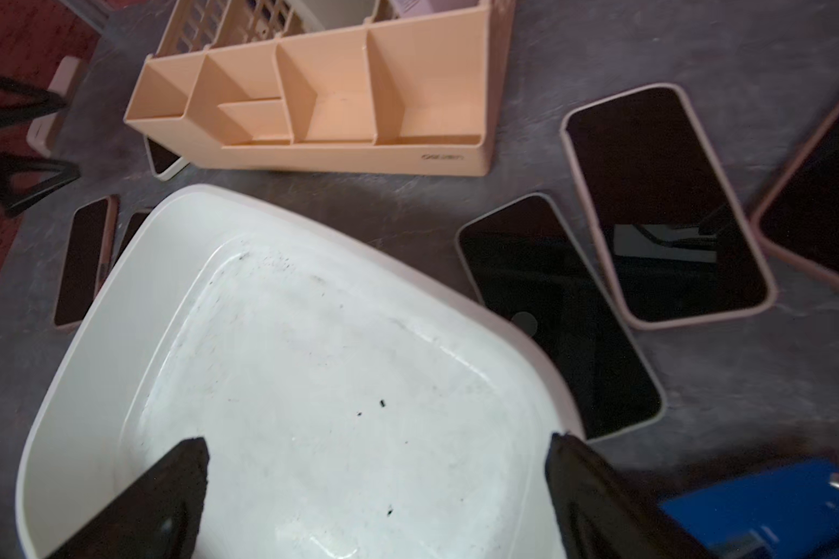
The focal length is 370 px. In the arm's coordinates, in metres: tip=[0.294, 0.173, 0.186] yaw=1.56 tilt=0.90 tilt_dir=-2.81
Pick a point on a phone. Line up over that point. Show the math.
Phone: pixel (532, 275)
Where the gripper would land: (474, 424)
Error right in the picture ≈ 0.048 m
Error up in the picture ≈ 0.090 m
Picture right, in the arm's axes = (cos(yaw), sin(yaw)) = (cos(1.56), sin(1.56)) = (0.011, 1.000)
Picture up, in the arm's axes = (-sin(yaw), cos(yaw)) = (-1.000, 0.011)
Move = error right · picture right + error up · picture up = 0.048 · (0.011, 1.000) + 0.090 · (-1.000, 0.011) = (-0.089, 0.049) m
Goal = tip + move = (0.294, 0.173) + (-0.089, 0.049) = (0.205, 0.222) m
Distance to move = √((-0.089)² + 0.049²) = 0.102 m
Lined up before the move (within 0.02 m)? 0.102 ≥ 0.02, so no
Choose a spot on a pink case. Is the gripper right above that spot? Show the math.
Pink case: pixel (633, 320)
Where the gripper would land: (474, 424)
Error right in the picture ≈ 0.100 m
Error up in the picture ≈ 0.057 m
Picture right, in the arm's axes = (cos(yaw), sin(yaw)) = (cos(1.56), sin(1.56)) = (0.011, 1.000)
Picture up, in the arm's axes = (-sin(yaw), cos(yaw)) = (-1.000, 0.011)
Move = error right · picture right + error up · picture up = 0.100 · (0.011, 1.000) + 0.057 · (-1.000, 0.011) = (-0.056, 0.101) m
Goal = tip + move = (0.294, 0.173) + (-0.056, 0.101) = (0.238, 0.274) m
Distance to move = √((-0.056)² + 0.101²) = 0.115 m
Lined up (within 0.02 m)? 0.115 ≥ 0.02, so no
